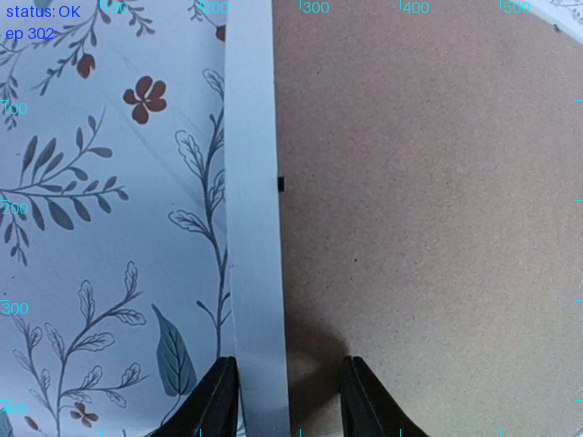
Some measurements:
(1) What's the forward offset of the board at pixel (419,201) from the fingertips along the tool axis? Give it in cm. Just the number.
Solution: 3.5
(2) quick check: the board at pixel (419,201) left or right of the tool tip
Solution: right
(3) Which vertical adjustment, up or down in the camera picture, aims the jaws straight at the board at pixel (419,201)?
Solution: up
